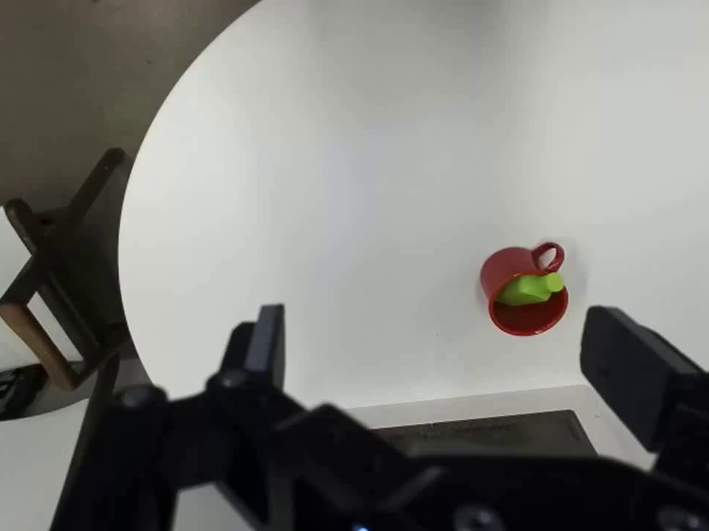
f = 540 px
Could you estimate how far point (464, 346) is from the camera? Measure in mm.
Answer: 809
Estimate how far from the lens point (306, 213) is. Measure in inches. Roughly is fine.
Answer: 28
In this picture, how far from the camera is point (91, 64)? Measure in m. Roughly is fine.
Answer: 1.49
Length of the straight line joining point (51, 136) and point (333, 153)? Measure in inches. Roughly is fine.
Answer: 51
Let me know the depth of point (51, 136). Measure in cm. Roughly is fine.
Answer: 159
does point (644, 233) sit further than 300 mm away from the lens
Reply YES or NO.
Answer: YES
